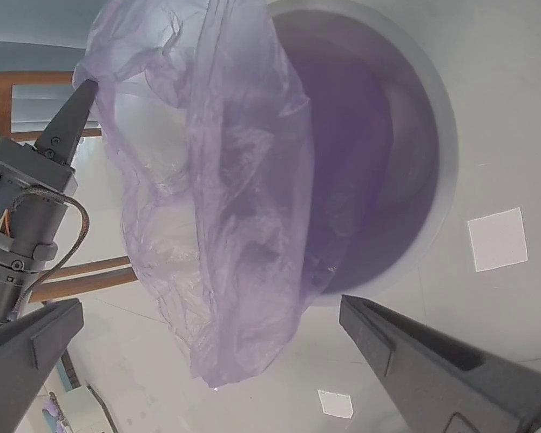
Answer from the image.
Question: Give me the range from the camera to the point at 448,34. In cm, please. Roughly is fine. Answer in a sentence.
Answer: In this image, the depth of the point at 448,34 is roughly 28 cm.

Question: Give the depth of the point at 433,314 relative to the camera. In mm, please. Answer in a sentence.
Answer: Measured from the camera, the point at 433,314 is 384 mm away.

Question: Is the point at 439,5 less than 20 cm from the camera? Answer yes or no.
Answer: No.

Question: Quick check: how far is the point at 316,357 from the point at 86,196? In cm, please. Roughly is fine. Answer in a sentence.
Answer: Measured point to point, the point at 316,357 and the point at 86,196 are 116 cm apart.

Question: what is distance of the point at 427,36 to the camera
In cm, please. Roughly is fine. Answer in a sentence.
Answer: The estimated depth of the point at 427,36 from the camera is 30 cm.

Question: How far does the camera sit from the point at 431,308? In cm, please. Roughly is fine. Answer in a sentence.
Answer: The depth of the point at 431,308 is 38 cm.

